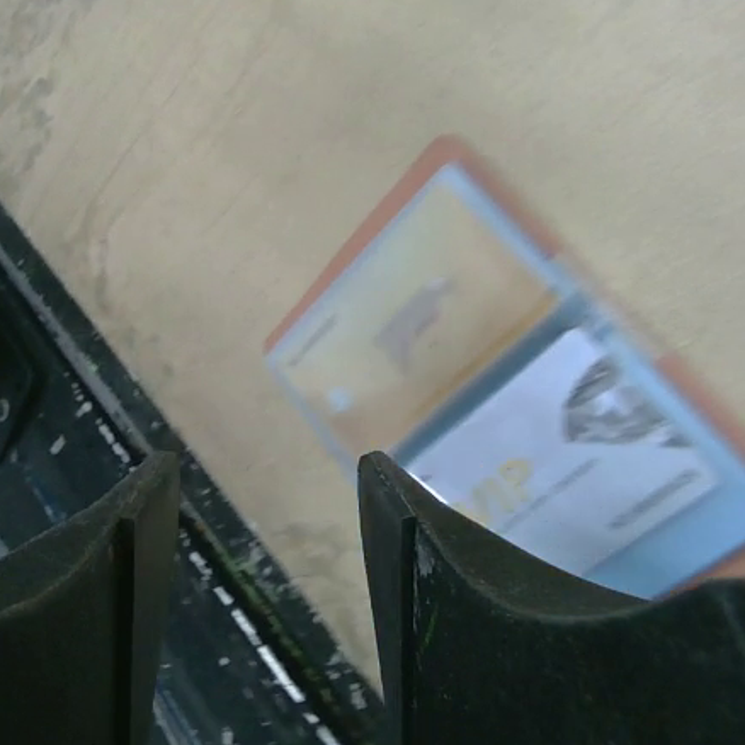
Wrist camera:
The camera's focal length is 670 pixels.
**Of the two ends of the x-interval covering the white card at (568, 446) and the yellowish card at (407, 327), which, right or left, is set by the yellowish card at (407, 327)?**
left

**If you slide a sheet of paper down over the printed photo from its top edge, which of the yellowish card at (407, 327) or the white card at (568, 446) gets hidden first?**
the yellowish card

**Which answer, left or right, is the true side of the gripper where the white card at (568, 446) sits in the camera view?**
right

